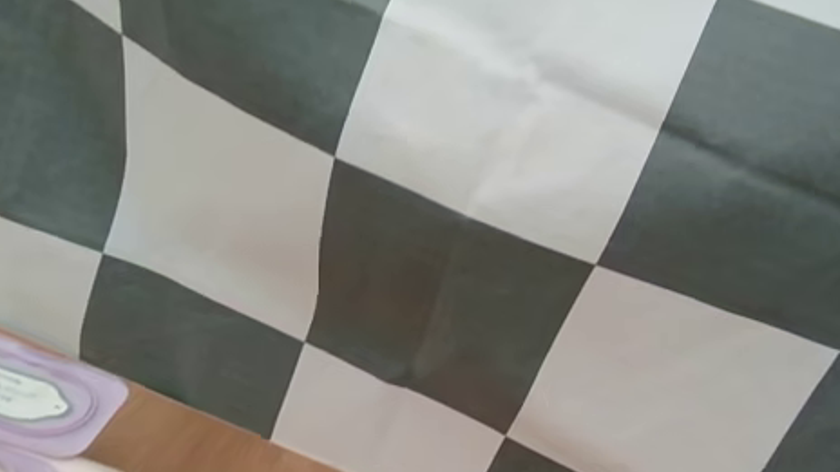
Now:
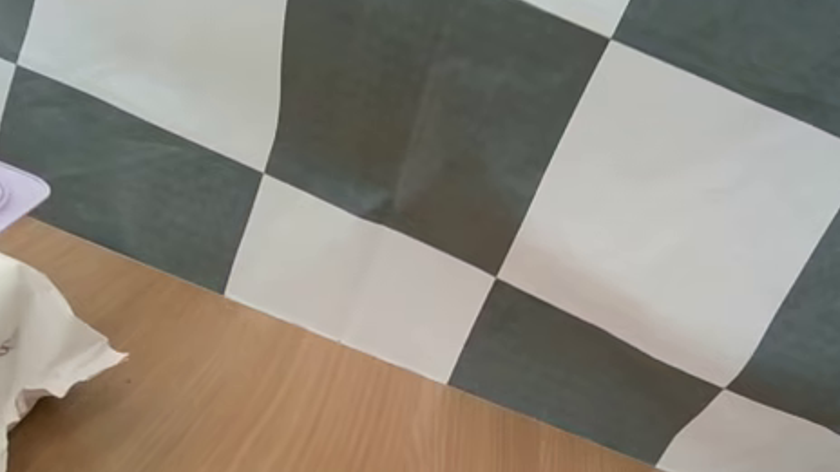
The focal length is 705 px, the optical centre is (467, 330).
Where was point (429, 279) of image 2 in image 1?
[447, 434]
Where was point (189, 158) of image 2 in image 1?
[242, 329]
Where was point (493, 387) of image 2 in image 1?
out of view
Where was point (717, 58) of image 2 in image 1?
[691, 279]
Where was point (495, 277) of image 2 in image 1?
[504, 435]
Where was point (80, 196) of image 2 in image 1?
[150, 355]
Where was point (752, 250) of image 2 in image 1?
[730, 429]
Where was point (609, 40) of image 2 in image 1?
[594, 266]
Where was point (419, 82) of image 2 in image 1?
[433, 288]
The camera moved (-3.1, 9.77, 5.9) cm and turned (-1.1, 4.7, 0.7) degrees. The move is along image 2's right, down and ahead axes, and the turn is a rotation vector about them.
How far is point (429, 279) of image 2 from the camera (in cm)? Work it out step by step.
Same point in image 1: (447, 434)
Lens distortion: small
Without the rotation = (447, 434) rotated by (1.1, -4.7, -0.7) degrees = (390, 421)
Parallax in y = 421 - 279 = 142 px
Pixels from centre = 421 - 330 = 91 px
Depth = (focal length * move down - pixels from centre * move ahead) / parallax = (705 * 9.77 - 91 * 5.9) / 142 = (6887.85 - 536.9) / 142 = 6350.95 / 142 = 44.7 cm
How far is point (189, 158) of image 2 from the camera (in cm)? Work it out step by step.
Same point in image 1: (242, 329)
Lens distortion: small
Without the rotation = (242, 329) rotated by (1.1, -4.7, -0.7) degrees = (176, 318)
Parallax in y = 318 - 158 = 160 px
Pixels from centre = 318 - 330 = -12 px
Depth = (focal length * move down - pixels from centre * move ahead) / parallax = (705 * 9.77 - (-12) * 5.9) / 160 = (6887.85 - (-70.8)) / 160 = 6958.65 / 160 = 43.5 cm
